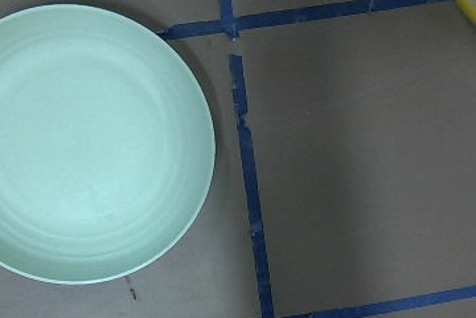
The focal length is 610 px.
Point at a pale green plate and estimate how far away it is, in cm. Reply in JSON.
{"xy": [70, 145], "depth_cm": 45.6}
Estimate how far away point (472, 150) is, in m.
0.484
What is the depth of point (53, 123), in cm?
45.2
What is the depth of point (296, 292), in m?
0.495
